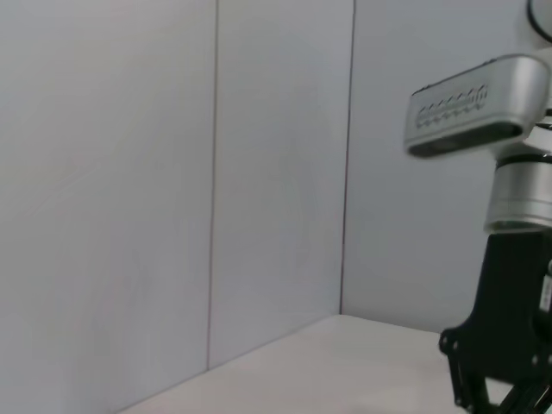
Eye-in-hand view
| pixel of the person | No person visible. |
